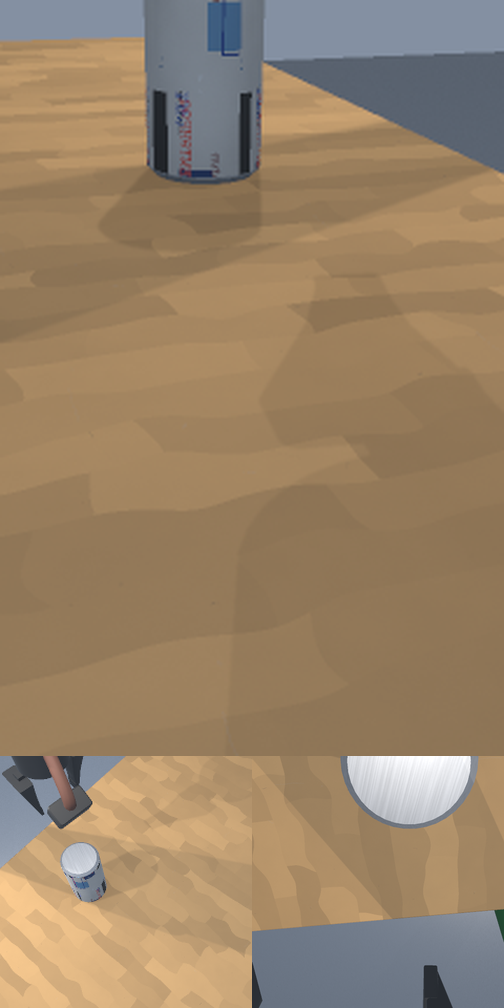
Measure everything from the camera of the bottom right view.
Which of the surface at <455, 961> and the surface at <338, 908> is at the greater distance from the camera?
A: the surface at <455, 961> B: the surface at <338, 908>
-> A
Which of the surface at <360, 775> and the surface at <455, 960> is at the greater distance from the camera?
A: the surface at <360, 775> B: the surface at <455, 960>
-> B
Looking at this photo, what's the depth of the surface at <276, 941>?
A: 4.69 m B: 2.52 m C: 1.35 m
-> C
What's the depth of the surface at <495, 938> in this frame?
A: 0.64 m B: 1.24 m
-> B
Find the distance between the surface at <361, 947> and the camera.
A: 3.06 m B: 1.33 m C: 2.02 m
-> B
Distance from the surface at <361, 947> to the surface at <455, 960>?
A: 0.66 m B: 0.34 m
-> B
